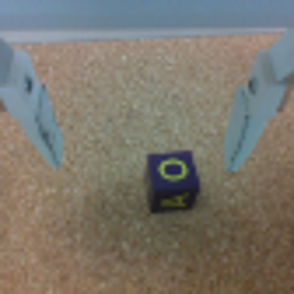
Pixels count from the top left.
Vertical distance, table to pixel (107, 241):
0.0 cm
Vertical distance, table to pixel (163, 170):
3.5 cm
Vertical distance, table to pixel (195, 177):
3.5 cm
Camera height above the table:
26.3 cm
